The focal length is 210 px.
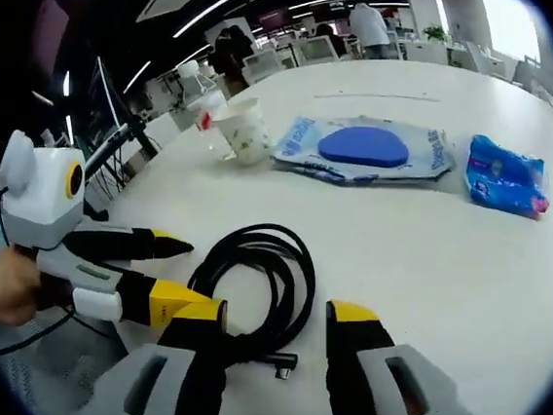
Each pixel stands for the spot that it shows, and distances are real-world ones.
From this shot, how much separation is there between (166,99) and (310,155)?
579.2 cm

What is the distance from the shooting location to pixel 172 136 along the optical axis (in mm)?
1785

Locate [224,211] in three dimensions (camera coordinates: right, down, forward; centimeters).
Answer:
(-6.1, 0.5, 23.6)

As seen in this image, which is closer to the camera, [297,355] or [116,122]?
[297,355]

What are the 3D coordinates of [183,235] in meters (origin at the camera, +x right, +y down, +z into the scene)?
(-0.114, 0.033, 0.232)

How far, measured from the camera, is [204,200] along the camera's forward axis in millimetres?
269

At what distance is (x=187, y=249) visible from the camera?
0.198 meters

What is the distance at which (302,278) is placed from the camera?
0.486 feet

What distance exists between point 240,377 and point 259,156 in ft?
0.837

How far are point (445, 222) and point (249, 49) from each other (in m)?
3.368

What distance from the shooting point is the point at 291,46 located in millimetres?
2543

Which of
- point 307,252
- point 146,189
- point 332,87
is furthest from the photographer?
point 332,87

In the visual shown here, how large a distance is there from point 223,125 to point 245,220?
0.417ft

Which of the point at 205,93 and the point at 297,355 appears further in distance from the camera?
the point at 205,93

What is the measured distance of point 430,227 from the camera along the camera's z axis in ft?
0.442

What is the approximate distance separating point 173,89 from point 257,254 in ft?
19.201

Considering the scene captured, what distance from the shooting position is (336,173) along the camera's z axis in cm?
20.8

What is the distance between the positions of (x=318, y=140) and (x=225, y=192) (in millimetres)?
141

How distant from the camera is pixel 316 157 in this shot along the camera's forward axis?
23.4 cm

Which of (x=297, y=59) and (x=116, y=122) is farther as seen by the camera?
(x=297, y=59)

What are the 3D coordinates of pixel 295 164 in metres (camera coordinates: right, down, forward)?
(0.023, -0.052, 0.241)

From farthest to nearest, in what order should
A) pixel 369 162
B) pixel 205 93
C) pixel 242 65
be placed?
1. pixel 242 65
2. pixel 205 93
3. pixel 369 162

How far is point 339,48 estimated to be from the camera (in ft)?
6.097
